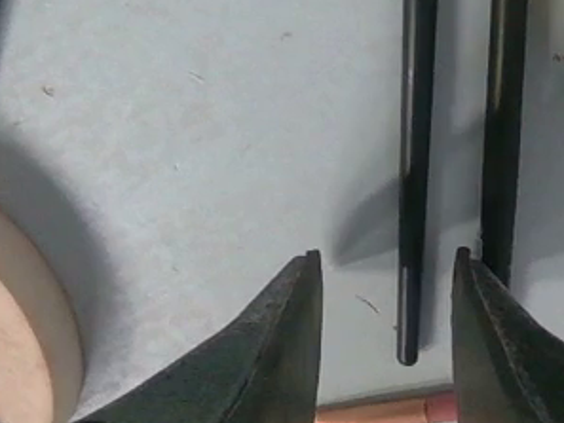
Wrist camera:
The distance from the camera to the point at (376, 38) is 133 mm.
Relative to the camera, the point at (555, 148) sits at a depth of 137 mm.
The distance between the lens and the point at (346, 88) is 139 mm.
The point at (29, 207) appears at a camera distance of 165 mm.
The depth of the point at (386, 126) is 141 mm.
